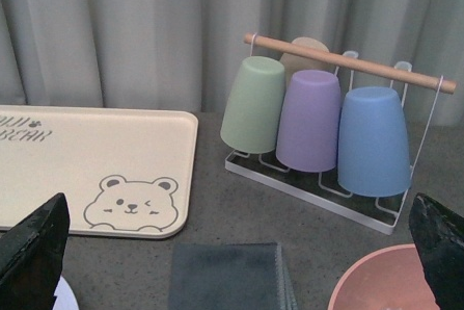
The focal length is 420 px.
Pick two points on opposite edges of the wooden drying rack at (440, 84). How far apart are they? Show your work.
True size ~ 25.9 cm
Edge pixels: (245, 36), (455, 88)
Size in the image = sqrt((455 - 245)**2 + (88 - 36)**2) = 216 px
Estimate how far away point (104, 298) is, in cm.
41.0
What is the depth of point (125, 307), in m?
0.40
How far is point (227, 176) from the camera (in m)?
0.58
